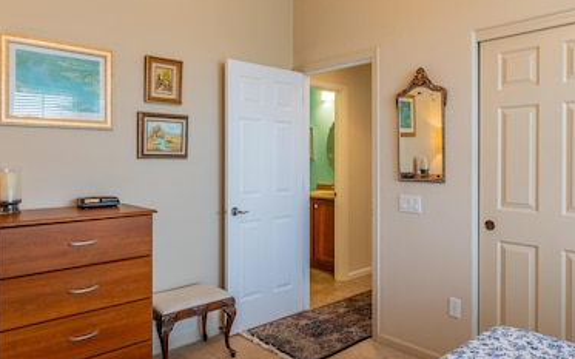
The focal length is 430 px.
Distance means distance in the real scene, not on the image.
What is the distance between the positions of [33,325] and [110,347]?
1.30ft

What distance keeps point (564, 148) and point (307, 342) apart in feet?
6.76

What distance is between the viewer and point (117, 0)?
2.81 metres

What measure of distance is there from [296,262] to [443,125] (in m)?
1.68

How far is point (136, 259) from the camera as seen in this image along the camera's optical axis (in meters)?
2.32

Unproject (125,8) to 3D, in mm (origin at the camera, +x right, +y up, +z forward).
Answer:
(-1039, 1094, 2843)

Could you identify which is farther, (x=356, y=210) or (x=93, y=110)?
(x=356, y=210)

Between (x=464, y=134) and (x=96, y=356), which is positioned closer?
(x=96, y=356)

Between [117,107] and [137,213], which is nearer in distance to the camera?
[137,213]

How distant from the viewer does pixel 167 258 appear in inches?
119

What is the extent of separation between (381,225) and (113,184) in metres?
1.84

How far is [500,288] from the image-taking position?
2.52m

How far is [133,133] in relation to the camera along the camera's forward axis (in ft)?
9.36

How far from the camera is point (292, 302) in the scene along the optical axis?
11.9 feet

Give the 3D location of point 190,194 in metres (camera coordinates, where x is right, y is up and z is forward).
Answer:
(-0.71, -0.12, 3.15)

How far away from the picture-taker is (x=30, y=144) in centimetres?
246

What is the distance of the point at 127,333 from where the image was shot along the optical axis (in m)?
2.27

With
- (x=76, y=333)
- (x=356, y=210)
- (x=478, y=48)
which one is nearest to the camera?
(x=76, y=333)

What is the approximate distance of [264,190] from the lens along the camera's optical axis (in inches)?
134

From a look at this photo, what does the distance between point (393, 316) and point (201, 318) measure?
1.40 meters

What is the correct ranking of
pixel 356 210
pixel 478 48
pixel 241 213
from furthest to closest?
1. pixel 356 210
2. pixel 241 213
3. pixel 478 48

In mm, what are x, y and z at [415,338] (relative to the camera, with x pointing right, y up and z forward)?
(878, -1092, 2896)

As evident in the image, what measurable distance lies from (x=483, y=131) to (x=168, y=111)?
6.76 ft
